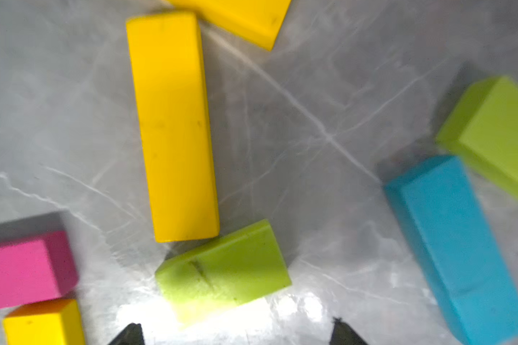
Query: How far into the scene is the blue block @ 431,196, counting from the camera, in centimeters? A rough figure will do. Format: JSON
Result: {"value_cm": 11}
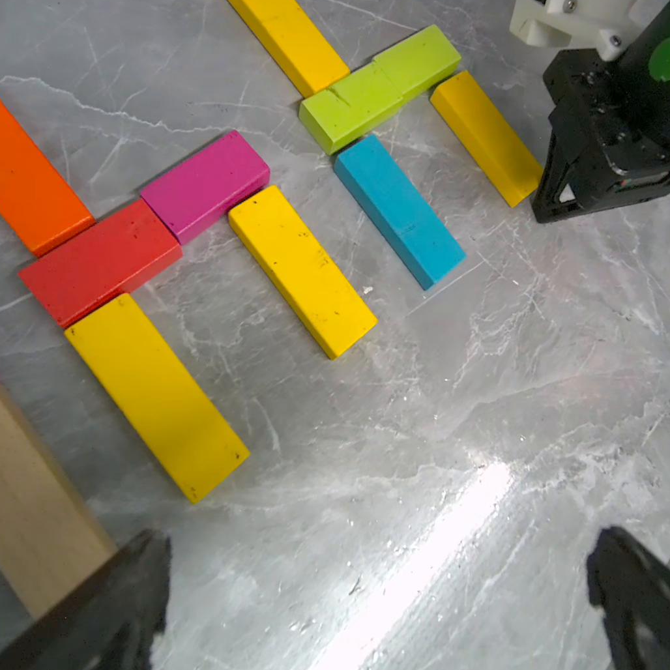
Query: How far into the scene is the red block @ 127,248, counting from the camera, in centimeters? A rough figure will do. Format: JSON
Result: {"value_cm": 21}
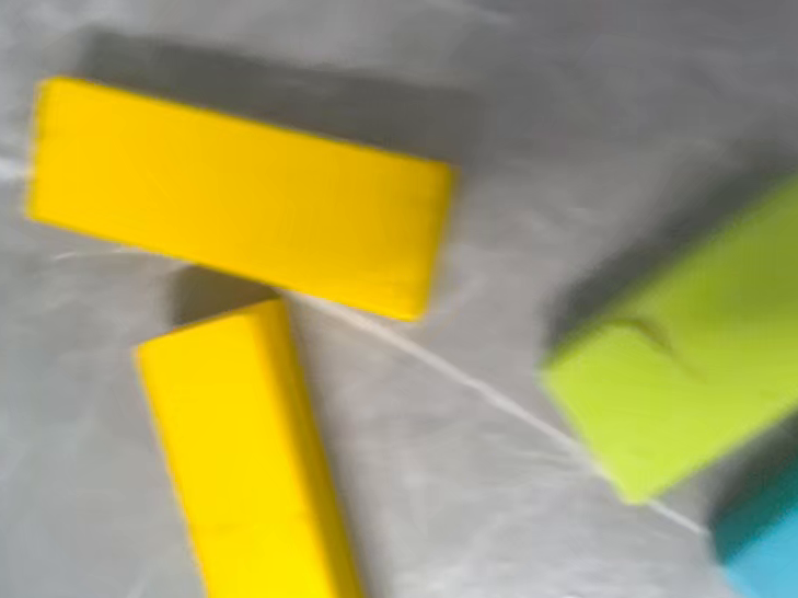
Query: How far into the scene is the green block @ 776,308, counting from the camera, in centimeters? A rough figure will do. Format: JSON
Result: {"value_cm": 13}
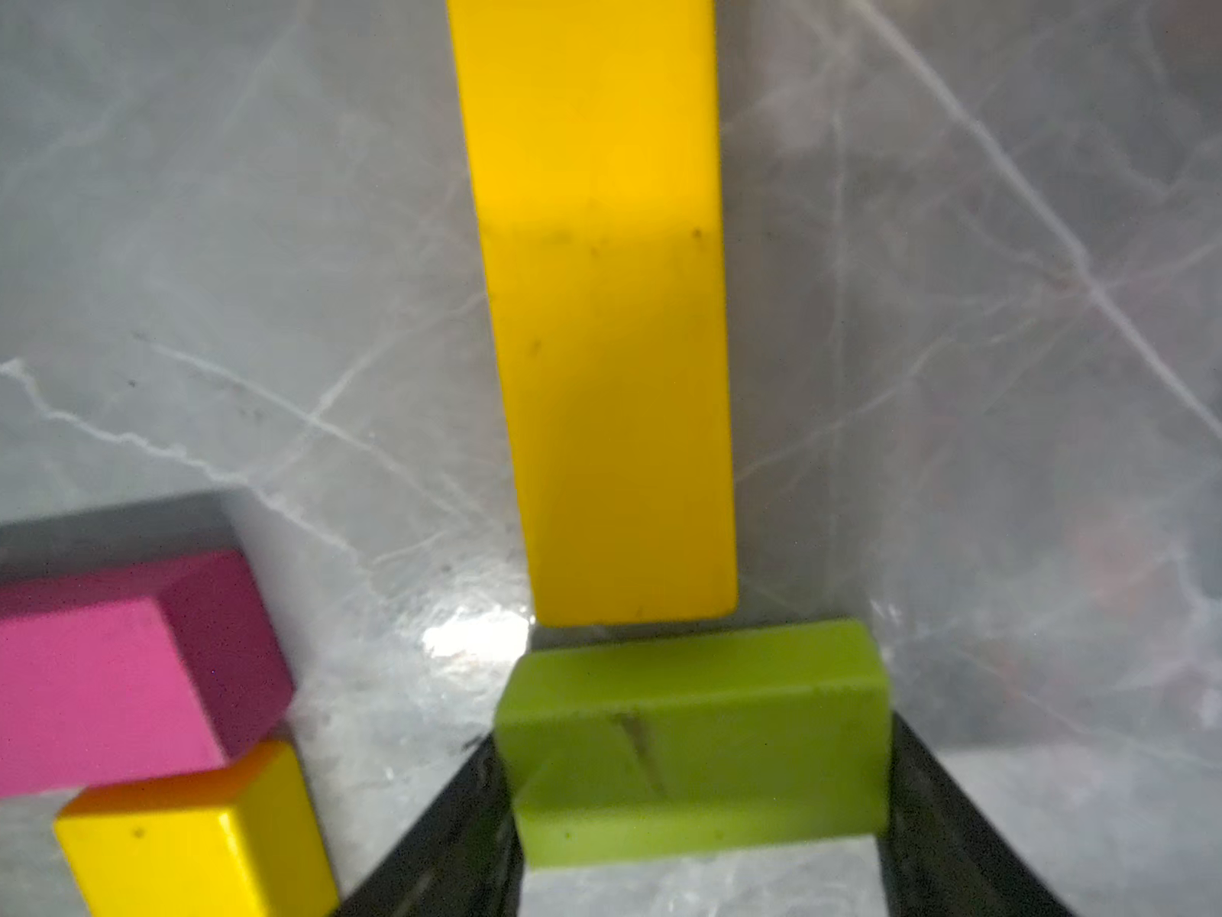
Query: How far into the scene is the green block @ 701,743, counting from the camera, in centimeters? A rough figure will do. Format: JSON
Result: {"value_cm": 8}
